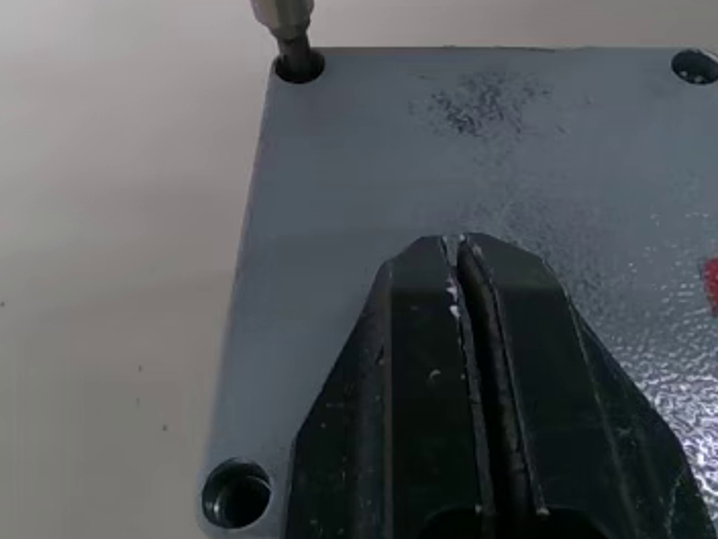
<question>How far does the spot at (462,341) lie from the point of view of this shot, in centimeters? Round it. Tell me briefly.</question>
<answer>In this image, the depth of the spot at (462,341) is roughly 8 cm.</answer>
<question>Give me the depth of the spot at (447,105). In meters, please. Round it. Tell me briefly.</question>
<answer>Looking through the camera, the spot at (447,105) is about 0.12 m away.</answer>
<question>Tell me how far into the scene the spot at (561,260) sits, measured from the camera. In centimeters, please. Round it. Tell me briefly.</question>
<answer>The spot at (561,260) appears at a camera distance of 11 cm.</answer>
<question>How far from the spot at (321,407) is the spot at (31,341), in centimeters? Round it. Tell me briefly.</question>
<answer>The distance from the spot at (31,341) to the spot at (321,407) is 12 cm.</answer>
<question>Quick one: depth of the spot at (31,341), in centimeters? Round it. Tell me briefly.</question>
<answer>From where the picture was taken, the spot at (31,341) is about 17 cm away.</answer>
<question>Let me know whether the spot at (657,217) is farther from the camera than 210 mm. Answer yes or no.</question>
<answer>No</answer>
